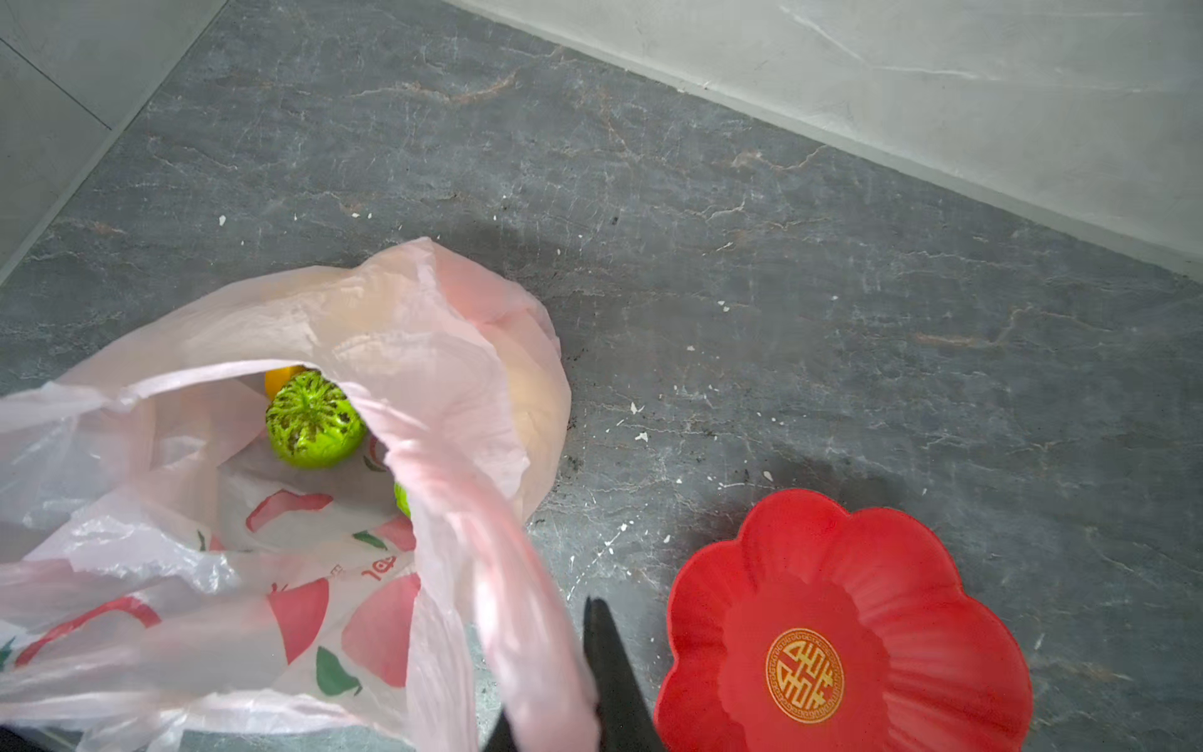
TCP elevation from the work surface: 265 mm
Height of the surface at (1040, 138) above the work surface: 43 mm
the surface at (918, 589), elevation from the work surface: 33 mm
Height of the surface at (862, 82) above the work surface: 40 mm
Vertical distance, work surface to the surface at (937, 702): 22 mm
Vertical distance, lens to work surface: 369 mm
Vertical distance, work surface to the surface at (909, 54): 74 mm
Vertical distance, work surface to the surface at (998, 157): 17 mm
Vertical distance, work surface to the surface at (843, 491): 0 mm
